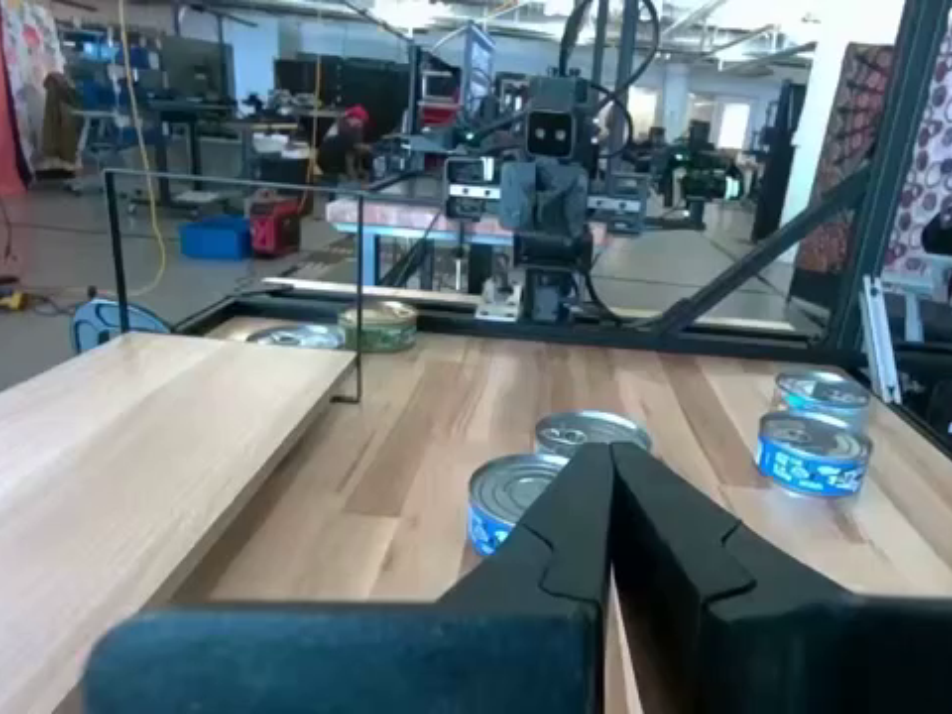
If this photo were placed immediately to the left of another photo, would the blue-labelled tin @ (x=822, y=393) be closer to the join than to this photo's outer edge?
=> yes
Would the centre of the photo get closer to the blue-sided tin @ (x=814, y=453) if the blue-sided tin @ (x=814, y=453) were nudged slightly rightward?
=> no
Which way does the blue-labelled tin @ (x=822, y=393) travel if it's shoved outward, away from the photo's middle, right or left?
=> right
